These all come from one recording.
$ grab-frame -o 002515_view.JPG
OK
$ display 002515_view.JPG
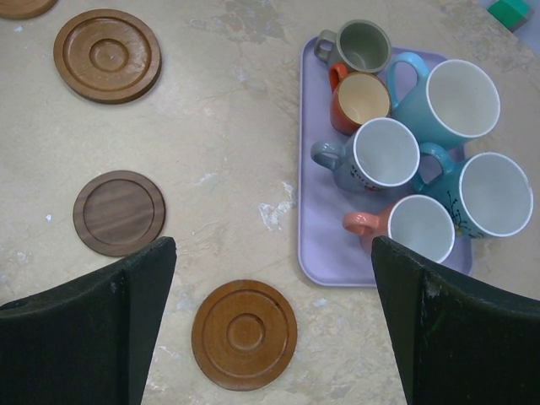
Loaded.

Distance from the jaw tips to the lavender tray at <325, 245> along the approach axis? 12.2 cm
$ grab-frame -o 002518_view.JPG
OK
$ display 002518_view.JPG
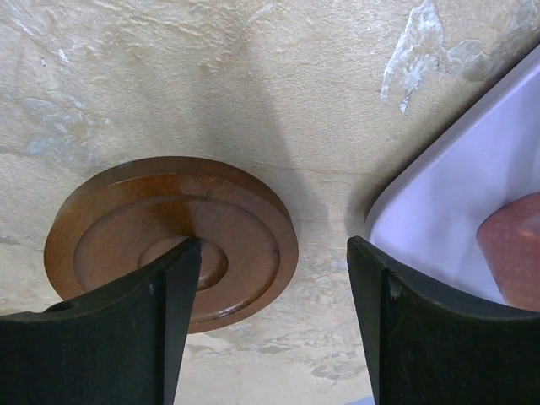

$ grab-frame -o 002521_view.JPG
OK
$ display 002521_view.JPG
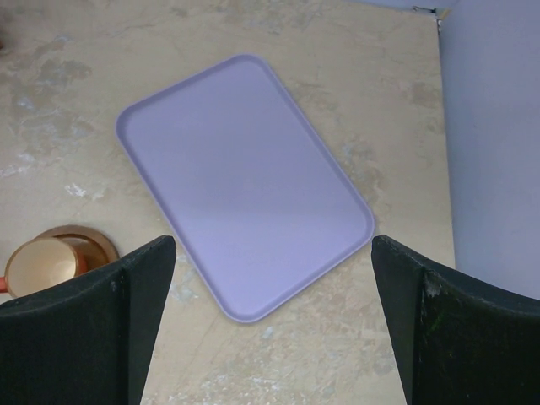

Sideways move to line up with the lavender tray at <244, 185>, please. left by 3.8 cm
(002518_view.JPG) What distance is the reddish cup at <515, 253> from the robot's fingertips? 11.9 cm
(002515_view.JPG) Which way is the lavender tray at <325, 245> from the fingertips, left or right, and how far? right by 5.8 cm
